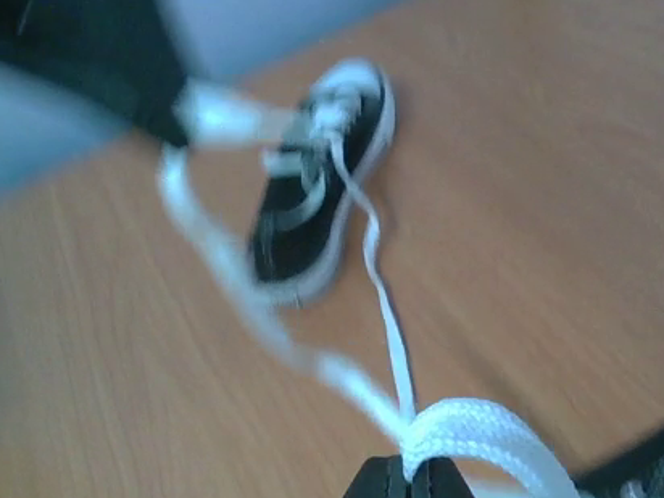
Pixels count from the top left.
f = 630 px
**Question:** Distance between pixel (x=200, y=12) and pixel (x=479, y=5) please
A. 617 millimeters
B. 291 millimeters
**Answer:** B. 291 millimeters

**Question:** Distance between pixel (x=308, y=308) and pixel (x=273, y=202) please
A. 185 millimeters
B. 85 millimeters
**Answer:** B. 85 millimeters

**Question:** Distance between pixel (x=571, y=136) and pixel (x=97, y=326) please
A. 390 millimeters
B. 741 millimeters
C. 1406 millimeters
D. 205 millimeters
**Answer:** A. 390 millimeters

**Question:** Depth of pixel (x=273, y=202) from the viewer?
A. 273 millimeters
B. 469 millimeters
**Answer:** B. 469 millimeters

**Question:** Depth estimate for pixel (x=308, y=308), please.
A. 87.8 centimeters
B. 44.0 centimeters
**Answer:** B. 44.0 centimeters

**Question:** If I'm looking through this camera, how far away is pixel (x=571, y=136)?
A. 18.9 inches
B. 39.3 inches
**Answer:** A. 18.9 inches

